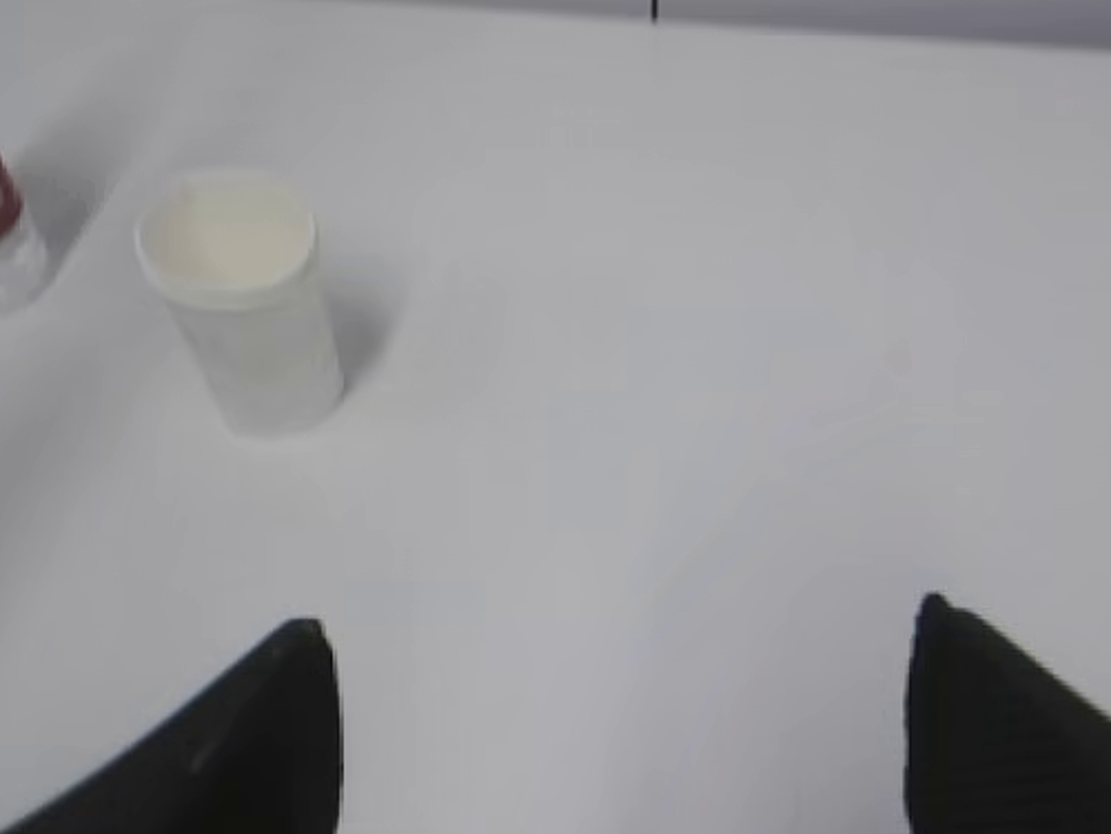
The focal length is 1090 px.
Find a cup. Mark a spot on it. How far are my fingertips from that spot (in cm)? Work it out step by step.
Where the fingertips would meet: pixel (622, 684), depth ≈ 12.1 cm
Cup: pixel (225, 247), depth ≈ 44.6 cm
Forward = object depth - fingertip depth = 44.6 - 12.1 = 32.5 cm
Right of the fingertips ≈ -16.5 cm
Down from the fingertips ≈ -11.1 cm
Straight-line distance = √(forward² + right² + down²) = √(32.5² + (-16.5)² + (-11.1)²) = 38.1 cm
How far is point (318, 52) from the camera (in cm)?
66.5
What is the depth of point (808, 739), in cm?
38.5
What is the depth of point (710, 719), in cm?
38.8
